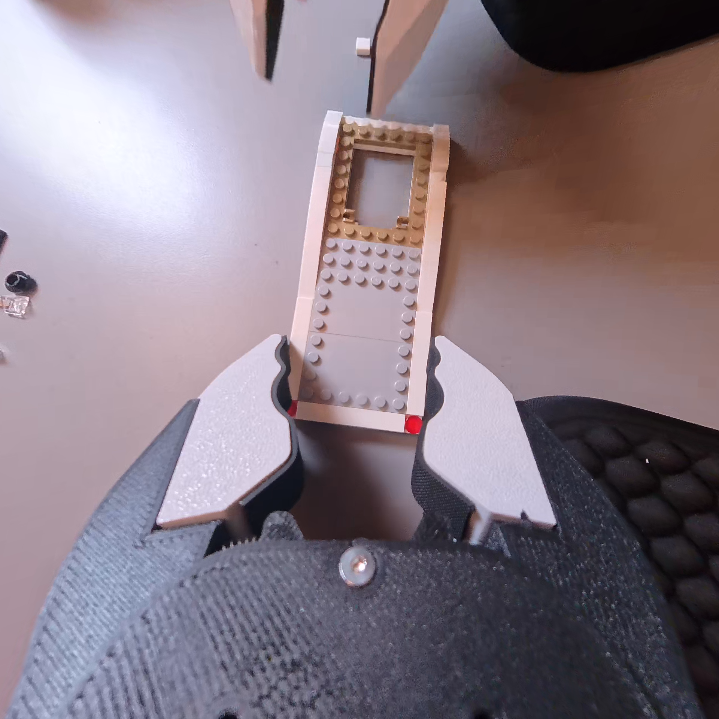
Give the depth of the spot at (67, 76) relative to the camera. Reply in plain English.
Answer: About 6.6 inches.
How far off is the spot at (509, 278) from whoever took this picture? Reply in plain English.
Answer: About 6.0 inches from the camera.
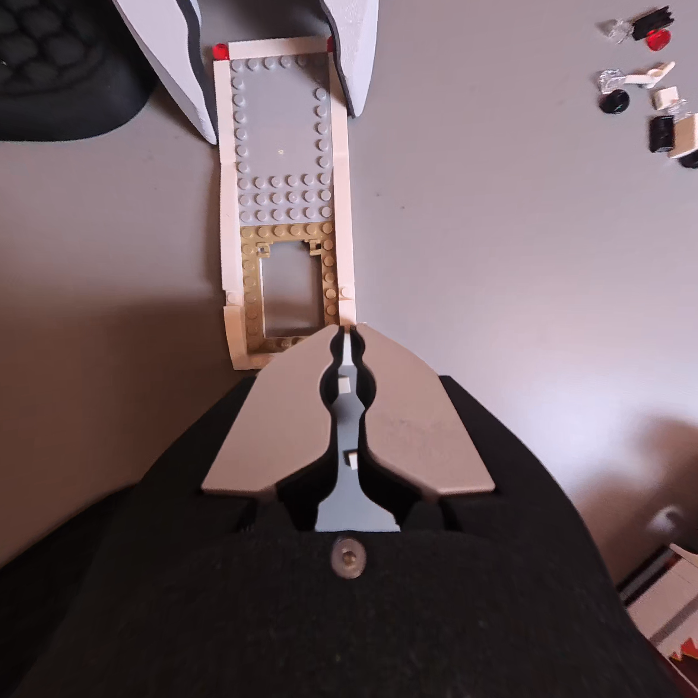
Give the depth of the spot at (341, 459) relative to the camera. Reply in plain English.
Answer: About 6.3 inches.
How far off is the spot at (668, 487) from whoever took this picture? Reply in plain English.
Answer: About 6.2 inches from the camera.
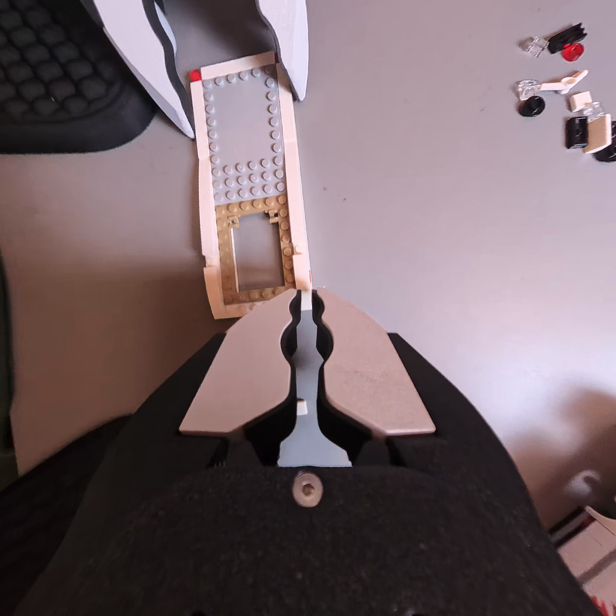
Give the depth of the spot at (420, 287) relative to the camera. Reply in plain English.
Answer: About 6.1 inches.
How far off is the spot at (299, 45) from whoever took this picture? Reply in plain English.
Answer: About 5.4 inches from the camera.
